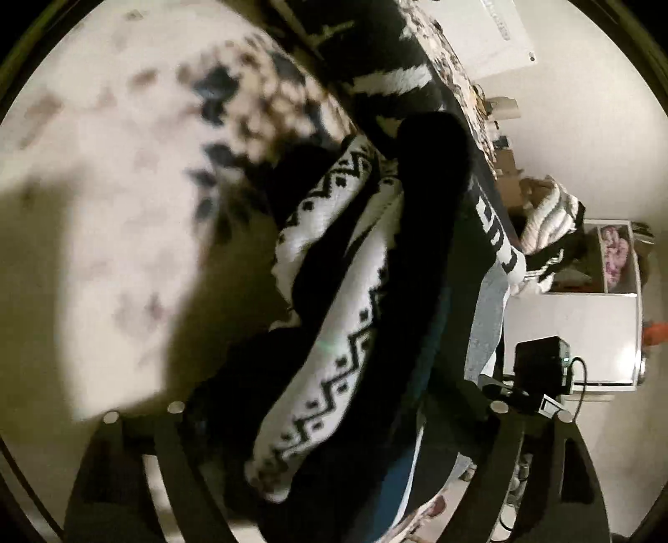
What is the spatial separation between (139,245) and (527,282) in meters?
1.867

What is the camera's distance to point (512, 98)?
37.92 inches

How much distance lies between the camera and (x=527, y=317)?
6.046 feet

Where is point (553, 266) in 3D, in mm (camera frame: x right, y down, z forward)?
(1440, -122, 1275)

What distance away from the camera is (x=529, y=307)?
1.837m

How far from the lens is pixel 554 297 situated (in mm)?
1725

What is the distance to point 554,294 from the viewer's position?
1720 mm

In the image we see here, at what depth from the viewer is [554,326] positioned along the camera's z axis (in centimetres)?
172.6

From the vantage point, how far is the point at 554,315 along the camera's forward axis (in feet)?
5.660

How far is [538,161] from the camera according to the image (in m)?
1.352

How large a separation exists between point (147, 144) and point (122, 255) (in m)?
0.029

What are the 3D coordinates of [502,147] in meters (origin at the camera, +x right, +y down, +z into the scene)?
(1.004, -0.833, 1.170)

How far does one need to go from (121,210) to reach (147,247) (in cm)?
1.2

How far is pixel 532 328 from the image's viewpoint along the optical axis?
5.940ft

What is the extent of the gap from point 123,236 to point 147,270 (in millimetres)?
10

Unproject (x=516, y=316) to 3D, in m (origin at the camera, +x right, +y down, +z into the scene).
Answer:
(1.595, 0.276, 1.889)
